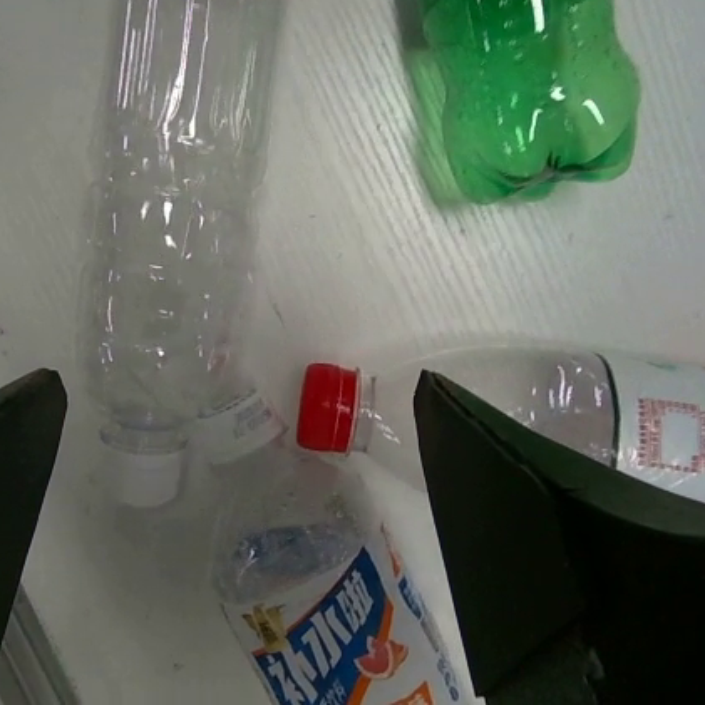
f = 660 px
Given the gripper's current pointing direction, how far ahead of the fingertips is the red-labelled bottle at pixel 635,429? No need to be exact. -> ~22 millimeters
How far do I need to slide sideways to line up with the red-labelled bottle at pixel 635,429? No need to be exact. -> 124 millimeters to the right
